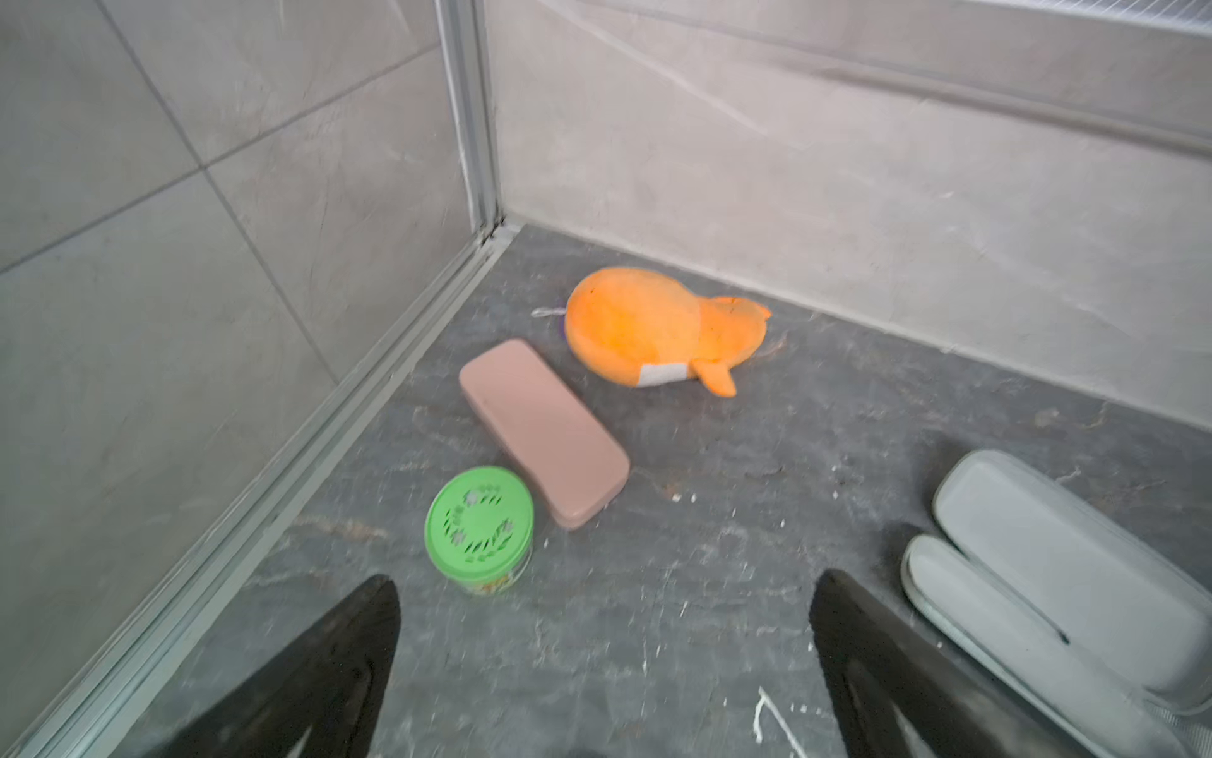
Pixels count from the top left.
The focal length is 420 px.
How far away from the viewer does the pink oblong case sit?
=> Around 34.1 cm.
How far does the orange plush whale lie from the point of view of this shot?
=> Somewhere near 35.6 cm.
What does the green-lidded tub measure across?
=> Best guess: 7.2 cm.
